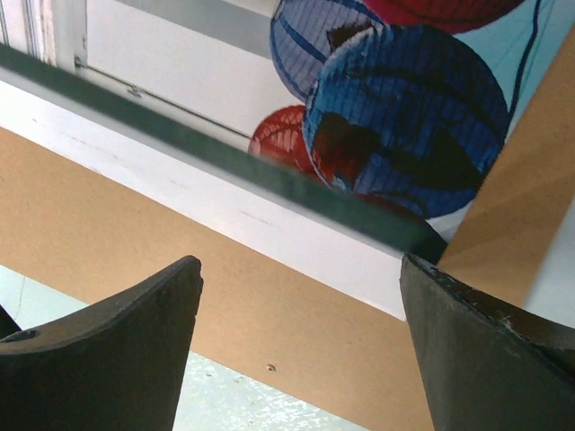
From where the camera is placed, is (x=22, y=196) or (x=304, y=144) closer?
(x=304, y=144)

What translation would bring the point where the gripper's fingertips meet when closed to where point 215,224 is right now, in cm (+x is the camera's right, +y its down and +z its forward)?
(-3.9, -1.4, 3.3)

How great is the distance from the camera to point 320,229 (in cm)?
15.9

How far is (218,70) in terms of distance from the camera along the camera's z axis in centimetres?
15.1

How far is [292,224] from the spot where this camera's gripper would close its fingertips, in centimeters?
2.1

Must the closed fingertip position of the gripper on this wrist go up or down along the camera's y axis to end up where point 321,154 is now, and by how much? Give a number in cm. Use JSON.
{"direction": "up", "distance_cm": 4.1}

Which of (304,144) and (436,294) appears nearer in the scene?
(436,294)

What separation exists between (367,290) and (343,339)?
1.32 inches

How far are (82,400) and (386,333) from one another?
0.423 feet

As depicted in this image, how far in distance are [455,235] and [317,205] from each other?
5.3cm

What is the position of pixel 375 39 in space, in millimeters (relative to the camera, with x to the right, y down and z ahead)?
(28, -56, 121)

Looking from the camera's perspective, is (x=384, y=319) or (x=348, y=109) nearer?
(x=348, y=109)

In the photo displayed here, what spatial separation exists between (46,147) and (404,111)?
7.38 inches

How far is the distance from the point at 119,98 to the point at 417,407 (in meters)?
0.199

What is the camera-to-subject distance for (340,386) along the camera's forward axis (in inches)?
7.64

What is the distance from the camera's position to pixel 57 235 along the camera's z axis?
0.783ft

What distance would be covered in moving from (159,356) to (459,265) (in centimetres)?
10.6

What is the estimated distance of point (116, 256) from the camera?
223 mm

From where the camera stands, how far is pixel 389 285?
156 millimetres

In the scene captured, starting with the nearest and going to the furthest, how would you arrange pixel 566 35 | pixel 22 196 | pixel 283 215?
pixel 566 35 < pixel 283 215 < pixel 22 196

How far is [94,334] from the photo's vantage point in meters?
0.076

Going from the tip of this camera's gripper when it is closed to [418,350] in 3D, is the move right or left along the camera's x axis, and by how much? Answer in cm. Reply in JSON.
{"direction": "right", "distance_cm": 3.8}

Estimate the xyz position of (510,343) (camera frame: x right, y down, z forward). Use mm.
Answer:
(41, 24, 69)

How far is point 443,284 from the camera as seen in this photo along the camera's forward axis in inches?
4.22

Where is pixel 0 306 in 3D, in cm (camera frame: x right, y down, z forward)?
(-23.1, 7.4, 31.7)

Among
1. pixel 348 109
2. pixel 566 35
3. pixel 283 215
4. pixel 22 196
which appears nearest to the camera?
pixel 566 35

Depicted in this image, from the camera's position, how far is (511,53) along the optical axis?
0.108 m
